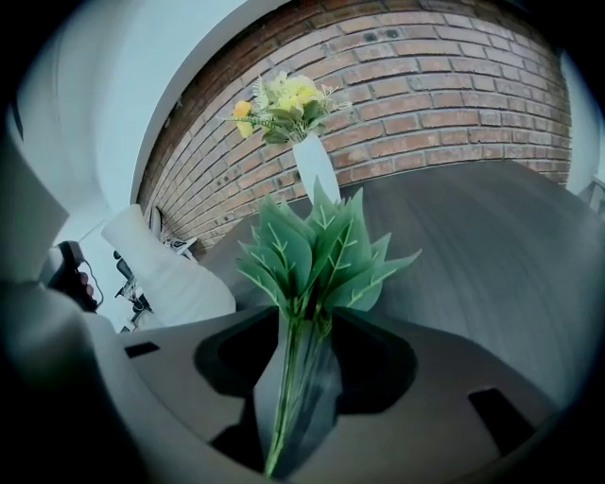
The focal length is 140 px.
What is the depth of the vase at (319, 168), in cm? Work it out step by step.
True size ≈ 7.5 cm
Edge pixels: (299, 175), (332, 165)
Size in pixels = √((332 - 299)² + (175 - 165)²) = 34 px
Distance = focal length × true size / size in pixels = 140 × 7.5 / 34 = 30.9 cm
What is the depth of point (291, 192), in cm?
55.7
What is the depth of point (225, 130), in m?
0.46
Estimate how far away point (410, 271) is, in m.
0.15
